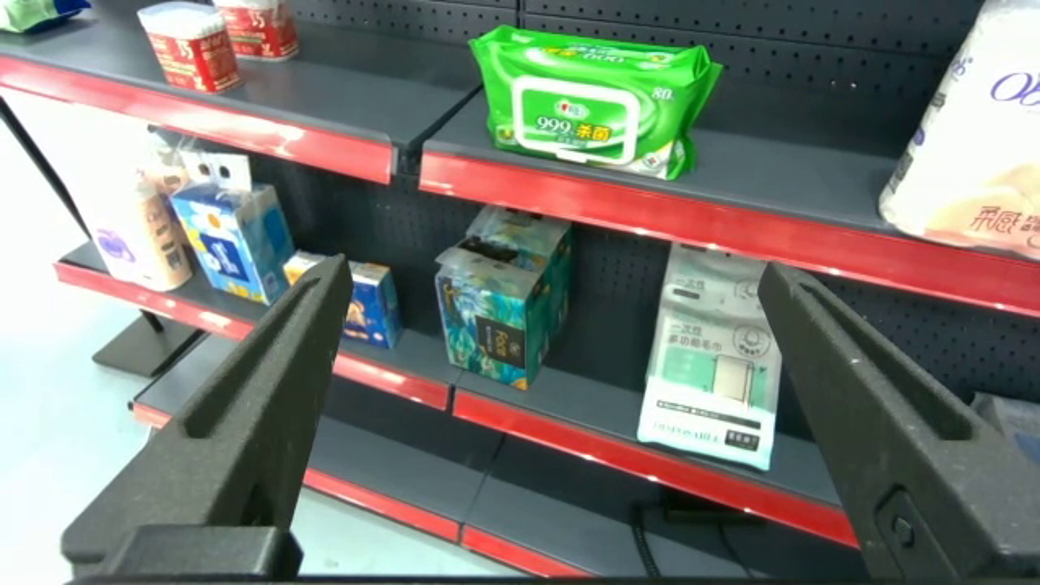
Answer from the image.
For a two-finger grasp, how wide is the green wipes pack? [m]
The breadth of the green wipes pack is about 0.110 m.
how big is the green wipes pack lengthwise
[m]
The true length of the green wipes pack, not its pixel size, is 0.189 m.
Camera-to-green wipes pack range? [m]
From where the picture was taken, the green wipes pack is about 0.450 m away.
